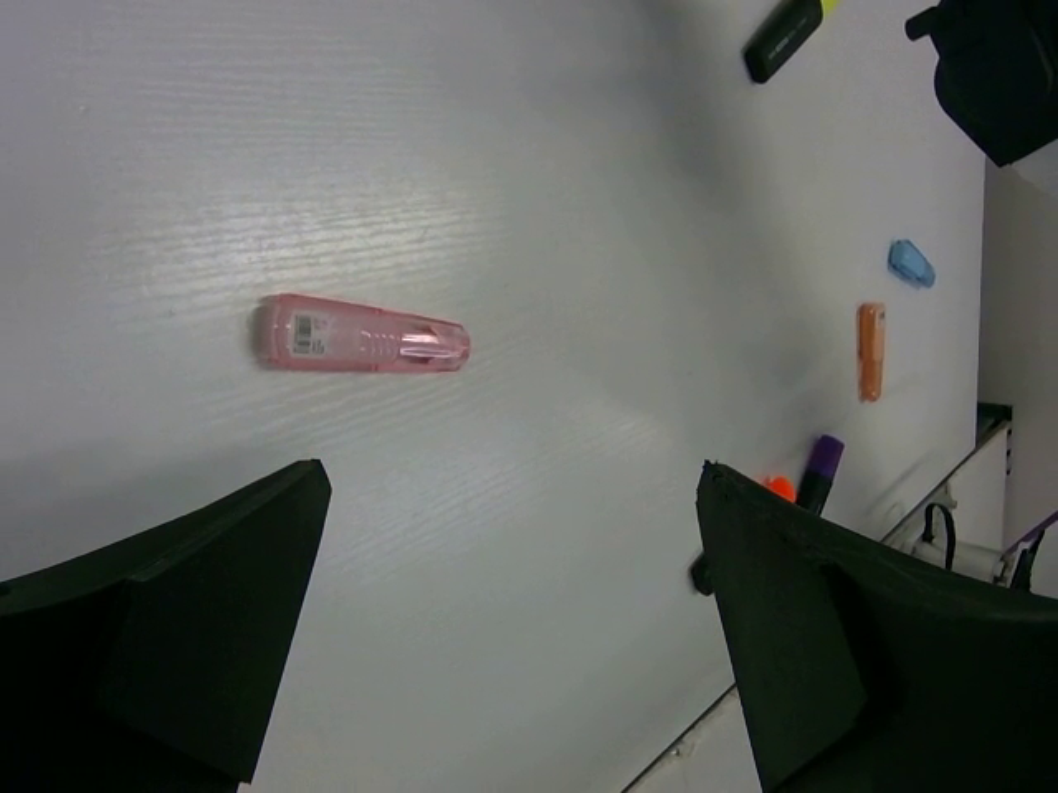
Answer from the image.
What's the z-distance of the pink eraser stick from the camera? 9.0 inches
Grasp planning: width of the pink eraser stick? 1.0 inches
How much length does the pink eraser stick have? 3.3 inches
